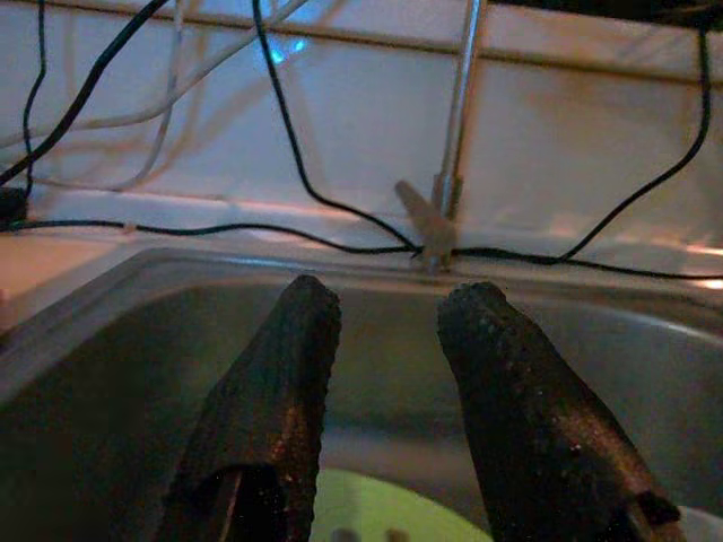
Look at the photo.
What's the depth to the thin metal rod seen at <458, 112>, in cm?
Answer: 38.6
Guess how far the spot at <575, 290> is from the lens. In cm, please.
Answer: 41.6
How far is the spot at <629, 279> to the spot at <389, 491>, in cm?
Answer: 32.0
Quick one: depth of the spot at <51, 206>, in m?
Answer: 0.436
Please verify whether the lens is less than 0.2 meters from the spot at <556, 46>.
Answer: no
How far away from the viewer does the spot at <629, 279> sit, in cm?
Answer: 45.9
